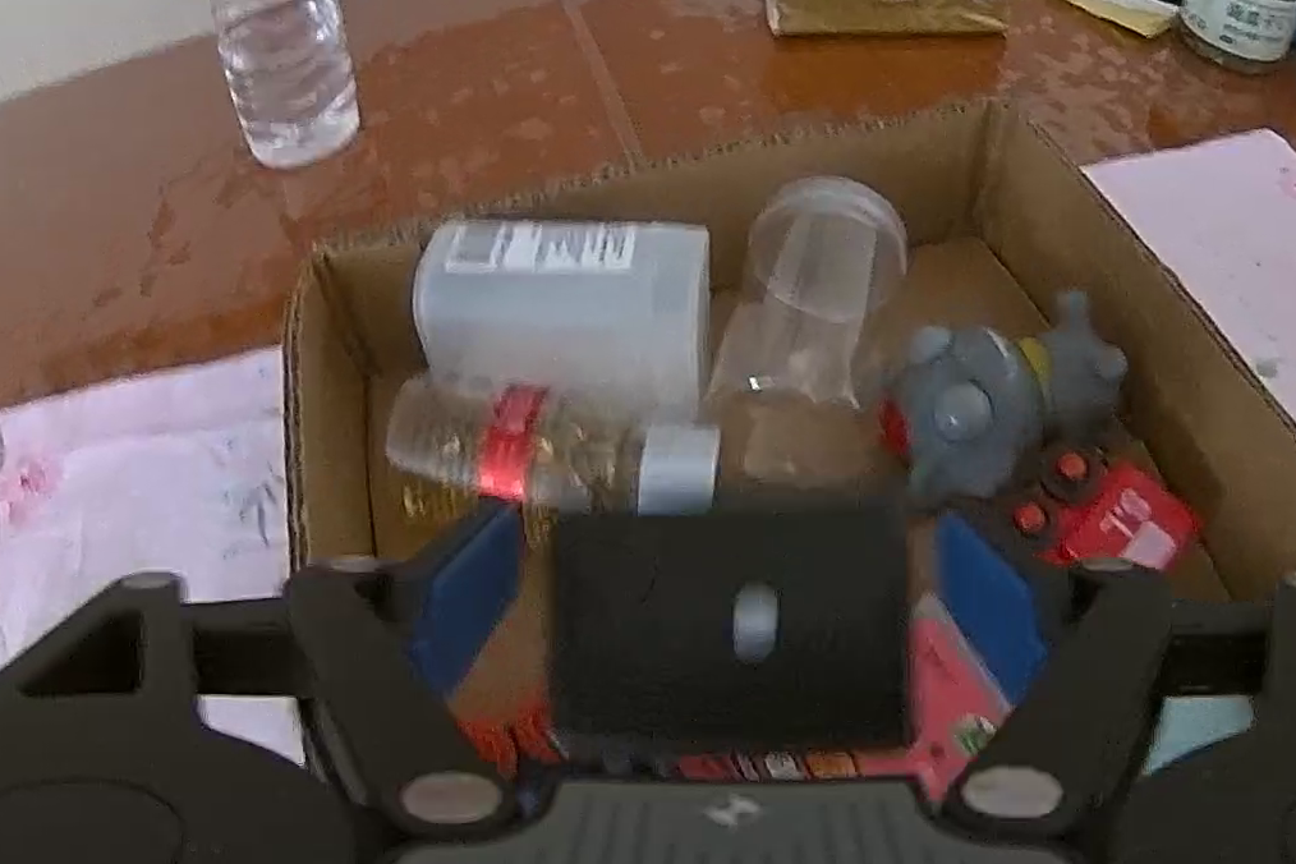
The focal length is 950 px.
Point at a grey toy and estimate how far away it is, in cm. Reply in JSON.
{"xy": [973, 404], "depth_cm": 25.8}
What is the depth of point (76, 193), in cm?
41.2
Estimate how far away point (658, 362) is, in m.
0.26
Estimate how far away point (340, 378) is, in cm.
28.0
